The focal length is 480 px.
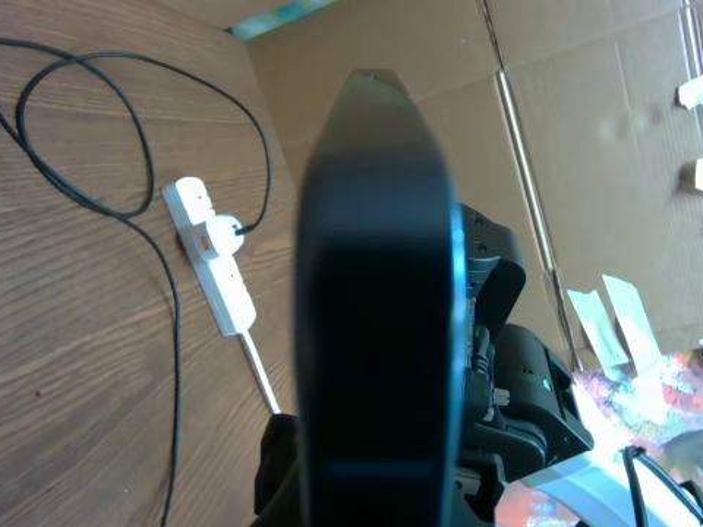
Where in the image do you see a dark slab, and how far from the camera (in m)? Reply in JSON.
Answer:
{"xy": [378, 278], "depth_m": 0.048}

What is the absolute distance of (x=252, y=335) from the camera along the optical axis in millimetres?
684

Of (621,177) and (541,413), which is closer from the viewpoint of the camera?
(541,413)

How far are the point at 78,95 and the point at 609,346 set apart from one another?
3.097 feet

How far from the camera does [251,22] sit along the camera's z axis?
2.966 ft

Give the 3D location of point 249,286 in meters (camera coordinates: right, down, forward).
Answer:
(-0.150, 0.034, 0.717)

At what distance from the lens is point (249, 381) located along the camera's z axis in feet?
2.131

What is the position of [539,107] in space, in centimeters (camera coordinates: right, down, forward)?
(33.6, -27.9, 82.7)

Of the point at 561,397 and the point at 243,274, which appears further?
the point at 243,274

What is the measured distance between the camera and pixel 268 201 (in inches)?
33.46

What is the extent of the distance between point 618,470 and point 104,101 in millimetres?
599

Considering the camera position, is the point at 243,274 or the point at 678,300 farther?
the point at 678,300

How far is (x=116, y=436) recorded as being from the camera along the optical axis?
0.443 m

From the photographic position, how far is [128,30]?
62.0 centimetres

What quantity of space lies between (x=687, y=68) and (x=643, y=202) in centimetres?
22.9

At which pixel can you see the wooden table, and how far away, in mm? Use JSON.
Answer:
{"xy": [46, 352], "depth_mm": 405}

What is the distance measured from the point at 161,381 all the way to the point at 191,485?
0.370 ft

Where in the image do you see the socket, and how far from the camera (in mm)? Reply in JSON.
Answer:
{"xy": [213, 267], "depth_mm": 606}

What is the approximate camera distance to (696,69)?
74.4 cm

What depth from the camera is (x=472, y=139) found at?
87.2 centimetres
